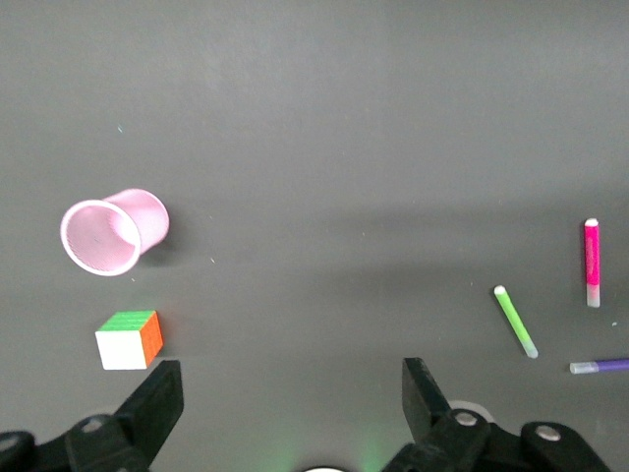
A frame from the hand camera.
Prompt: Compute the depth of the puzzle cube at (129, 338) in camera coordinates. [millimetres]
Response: about 518 millimetres

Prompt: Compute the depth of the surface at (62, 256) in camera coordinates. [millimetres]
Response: about 543 millimetres

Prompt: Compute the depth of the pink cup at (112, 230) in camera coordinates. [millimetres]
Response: about 515 millimetres

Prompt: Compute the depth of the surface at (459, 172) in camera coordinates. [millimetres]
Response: about 501 millimetres

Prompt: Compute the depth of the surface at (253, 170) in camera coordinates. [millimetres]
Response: about 504 millimetres

